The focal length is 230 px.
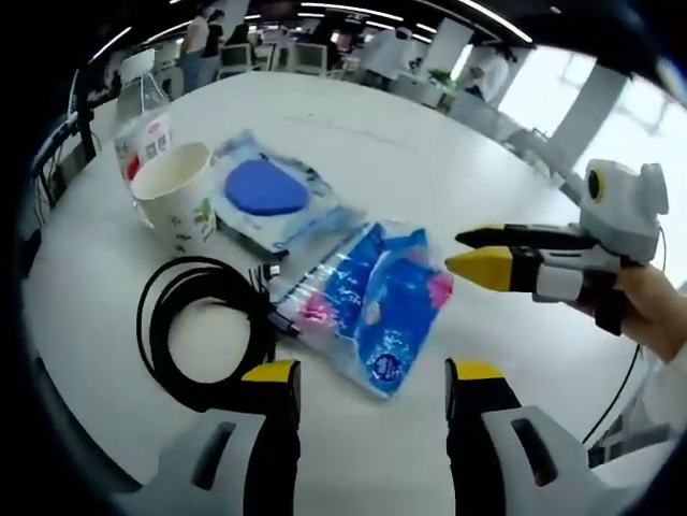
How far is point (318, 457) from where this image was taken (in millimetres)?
107

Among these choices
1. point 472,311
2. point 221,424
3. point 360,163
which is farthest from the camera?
point 360,163

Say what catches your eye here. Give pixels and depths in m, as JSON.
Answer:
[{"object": "white counter", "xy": [429, 172], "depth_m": 0.364}]

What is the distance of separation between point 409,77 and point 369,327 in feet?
10.196

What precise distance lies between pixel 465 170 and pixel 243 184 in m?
0.430

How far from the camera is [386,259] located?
182 millimetres

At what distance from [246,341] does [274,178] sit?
176mm

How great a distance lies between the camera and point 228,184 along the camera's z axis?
0.203 meters

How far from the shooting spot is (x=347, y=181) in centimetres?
27.6

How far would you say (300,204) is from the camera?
217 millimetres

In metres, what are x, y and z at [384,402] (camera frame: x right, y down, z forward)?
(0.013, 0.098, 0.142)

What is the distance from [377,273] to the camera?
6.80 inches

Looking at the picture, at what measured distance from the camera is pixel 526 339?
0.213m

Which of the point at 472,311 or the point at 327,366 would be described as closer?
the point at 327,366

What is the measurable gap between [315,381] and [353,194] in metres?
0.207

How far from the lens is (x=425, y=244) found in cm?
20.0

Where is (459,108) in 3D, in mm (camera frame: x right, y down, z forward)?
(746, -1259, 1398)

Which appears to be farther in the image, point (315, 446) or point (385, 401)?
point (385, 401)
